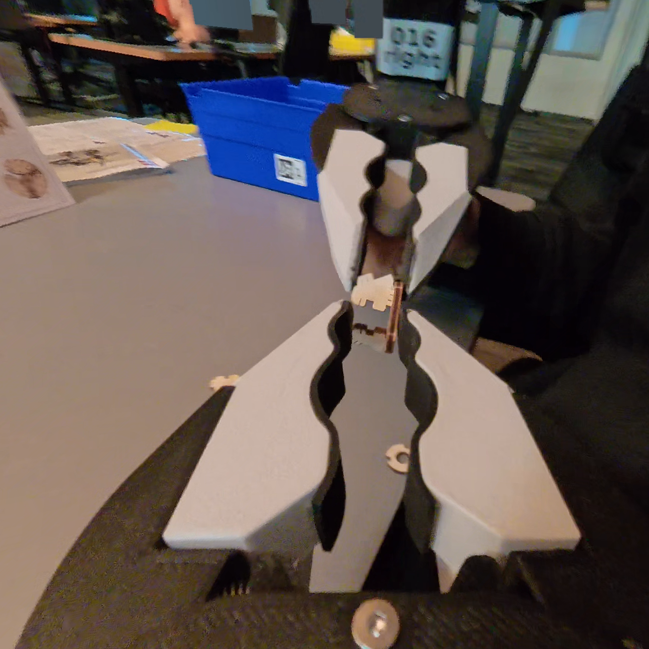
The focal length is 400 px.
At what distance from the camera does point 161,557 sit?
0.06 metres

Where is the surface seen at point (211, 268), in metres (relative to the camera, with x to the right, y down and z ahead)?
(-0.093, -0.047, 0.374)

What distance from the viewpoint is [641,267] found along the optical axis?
20.8 cm

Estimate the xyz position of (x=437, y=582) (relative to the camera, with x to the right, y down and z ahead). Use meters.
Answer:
(0.047, 0.107, 0.154)

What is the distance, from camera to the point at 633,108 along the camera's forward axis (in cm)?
166.5

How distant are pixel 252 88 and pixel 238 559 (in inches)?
26.59

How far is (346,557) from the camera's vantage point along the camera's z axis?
6.49 inches

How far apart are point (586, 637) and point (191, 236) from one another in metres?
0.43

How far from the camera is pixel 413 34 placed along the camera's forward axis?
21.8 cm

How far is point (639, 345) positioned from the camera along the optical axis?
0.614 ft

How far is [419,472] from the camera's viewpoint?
2.88 inches

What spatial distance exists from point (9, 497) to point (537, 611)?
227 millimetres

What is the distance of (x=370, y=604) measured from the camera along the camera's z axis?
0.162ft

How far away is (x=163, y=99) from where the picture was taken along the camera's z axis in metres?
2.46

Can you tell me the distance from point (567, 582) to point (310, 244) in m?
0.39

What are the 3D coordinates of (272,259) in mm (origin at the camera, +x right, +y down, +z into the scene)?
(-44, -58, 390)

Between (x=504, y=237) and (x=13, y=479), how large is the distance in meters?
0.32
